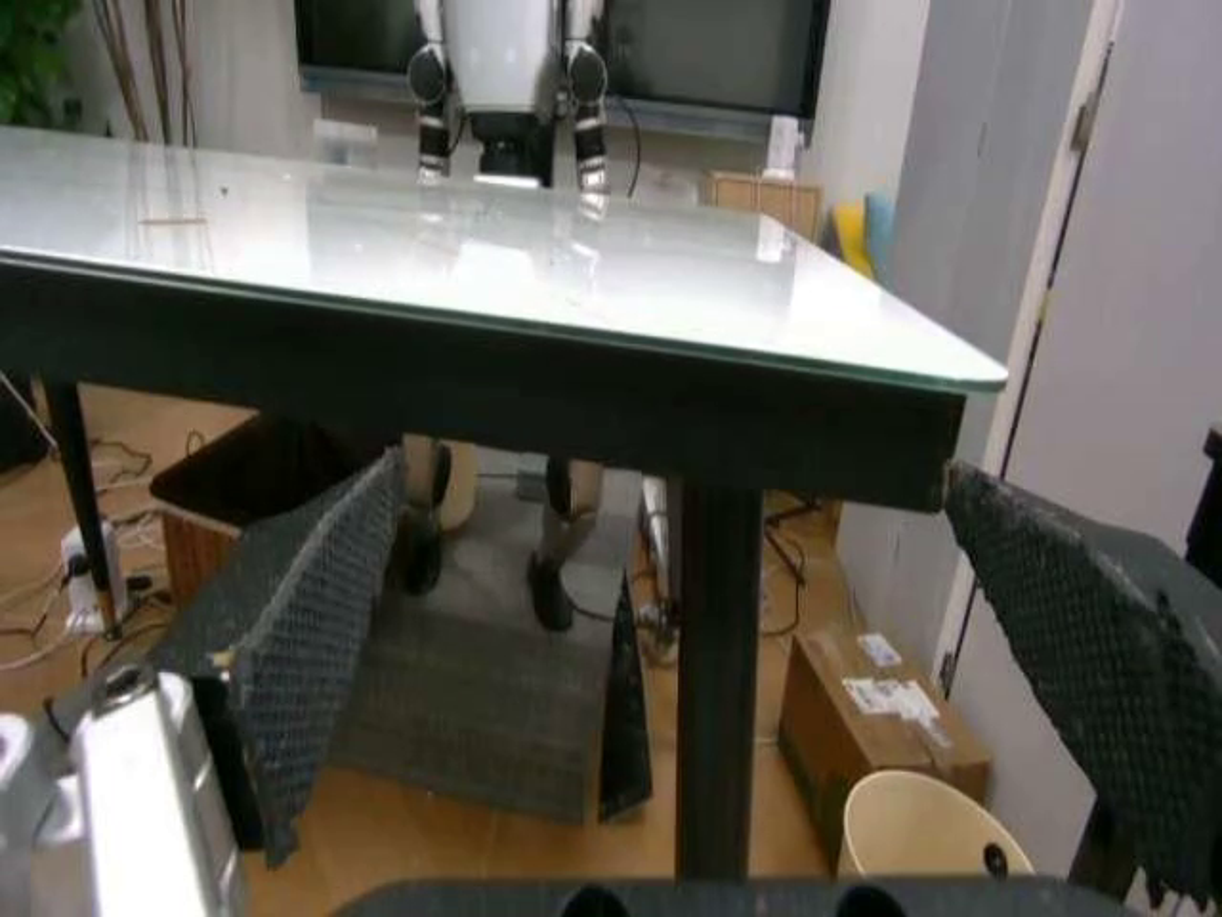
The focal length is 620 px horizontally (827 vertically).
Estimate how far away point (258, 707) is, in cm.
7.1
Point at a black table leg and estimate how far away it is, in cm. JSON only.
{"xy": [722, 516], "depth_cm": 32.3}
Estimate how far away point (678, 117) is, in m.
2.204
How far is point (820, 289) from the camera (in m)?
0.367
